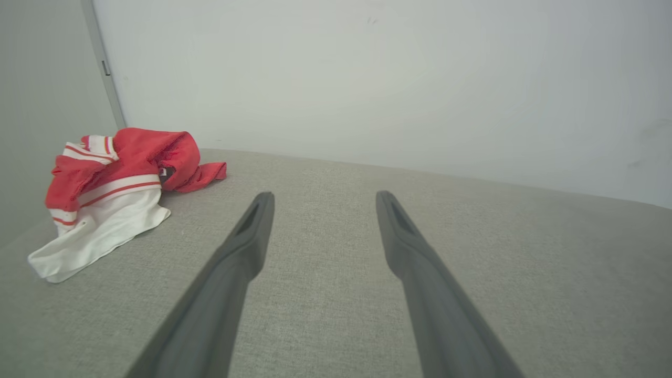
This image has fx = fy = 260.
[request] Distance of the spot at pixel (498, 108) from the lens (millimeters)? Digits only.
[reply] 594
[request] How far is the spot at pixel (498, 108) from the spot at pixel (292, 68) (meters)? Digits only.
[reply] 0.497
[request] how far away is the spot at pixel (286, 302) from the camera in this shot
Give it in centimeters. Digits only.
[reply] 21.6
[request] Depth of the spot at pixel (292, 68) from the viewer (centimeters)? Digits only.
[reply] 59.5
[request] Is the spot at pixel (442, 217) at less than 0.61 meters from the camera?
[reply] Yes.
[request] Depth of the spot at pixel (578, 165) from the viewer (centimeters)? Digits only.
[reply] 63.9
